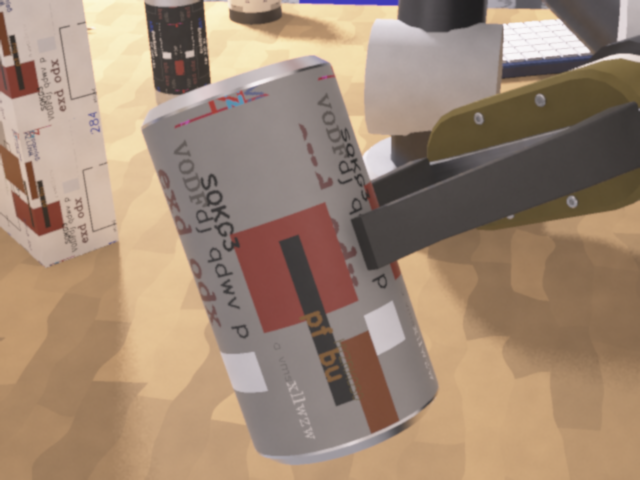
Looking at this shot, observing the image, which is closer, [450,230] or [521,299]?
[450,230]

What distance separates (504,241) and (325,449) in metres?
0.436

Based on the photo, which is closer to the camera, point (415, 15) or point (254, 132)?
point (254, 132)

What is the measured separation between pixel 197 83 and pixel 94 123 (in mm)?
277

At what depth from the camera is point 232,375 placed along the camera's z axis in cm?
32.1

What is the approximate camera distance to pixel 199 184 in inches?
11.83

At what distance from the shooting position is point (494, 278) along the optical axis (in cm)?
67.2

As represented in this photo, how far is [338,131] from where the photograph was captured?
1.014 feet

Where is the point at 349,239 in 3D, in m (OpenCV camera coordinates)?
(0.009, 0.000, 0.304)

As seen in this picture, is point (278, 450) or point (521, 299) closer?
point (278, 450)

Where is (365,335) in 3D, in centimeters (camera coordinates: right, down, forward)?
(1.4, 2.9, 30.4)

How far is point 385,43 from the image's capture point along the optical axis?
2.287 feet

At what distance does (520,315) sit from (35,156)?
13.29 inches

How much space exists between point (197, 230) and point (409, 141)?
436 millimetres

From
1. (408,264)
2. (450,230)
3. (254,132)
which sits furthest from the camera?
(408,264)

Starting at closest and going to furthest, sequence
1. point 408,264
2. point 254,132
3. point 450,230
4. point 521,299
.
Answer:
point 254,132 < point 450,230 < point 521,299 < point 408,264

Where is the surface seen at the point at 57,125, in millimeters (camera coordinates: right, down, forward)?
(-177, -77, 664)

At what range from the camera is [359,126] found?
0.904m

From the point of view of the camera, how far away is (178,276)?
68.7 cm

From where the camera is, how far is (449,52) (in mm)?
686

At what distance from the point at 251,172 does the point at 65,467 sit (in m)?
0.291

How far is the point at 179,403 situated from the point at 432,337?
16.2 cm

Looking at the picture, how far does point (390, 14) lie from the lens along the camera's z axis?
1197mm
